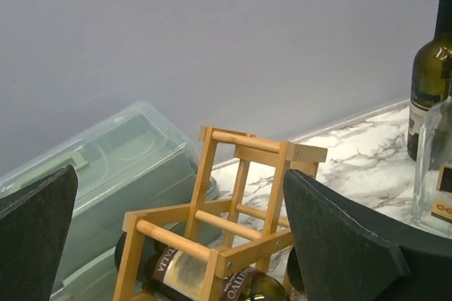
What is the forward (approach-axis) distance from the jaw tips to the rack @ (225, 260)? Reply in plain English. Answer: Estimated 27 mm.
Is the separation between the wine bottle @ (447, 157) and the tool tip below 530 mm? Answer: Yes
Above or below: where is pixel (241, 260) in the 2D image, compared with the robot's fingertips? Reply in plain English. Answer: Pixel (241, 260) appears below the robot's fingertips in the 2D image.
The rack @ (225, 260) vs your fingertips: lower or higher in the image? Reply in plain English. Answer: The rack @ (225, 260) is lower in the image.
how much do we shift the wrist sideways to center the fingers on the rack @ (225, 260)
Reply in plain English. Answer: Maybe 32 mm right.
